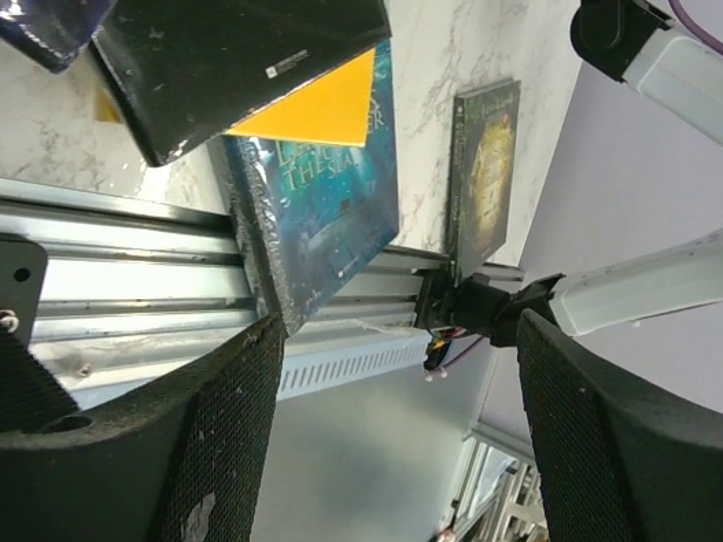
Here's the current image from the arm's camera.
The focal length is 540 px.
### Is the yellow book at [327, 111] within the 100 millimeters mark from the gripper's fingertips when measured in a straight line? Return a boolean.
False

### In this photo, is the gripper on the left or the right side of the navy book at [314, 207]?
Right

### Image-space vertical direction needed to move the navy book at [314, 207] onto the yellow book at [327, 111]: up or down?
Up

